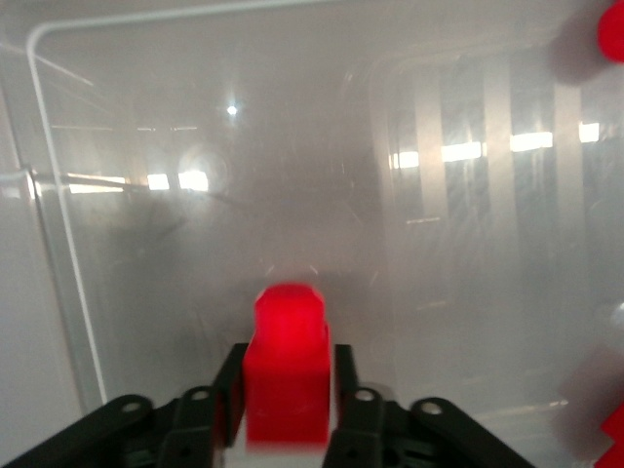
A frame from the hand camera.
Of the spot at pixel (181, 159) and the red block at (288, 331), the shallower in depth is the red block at (288, 331).
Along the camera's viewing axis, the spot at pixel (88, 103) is 6in out.
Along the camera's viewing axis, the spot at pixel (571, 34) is 6in out.
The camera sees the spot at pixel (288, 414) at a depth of 5in.
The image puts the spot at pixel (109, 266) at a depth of 7in.
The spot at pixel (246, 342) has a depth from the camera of 6in.
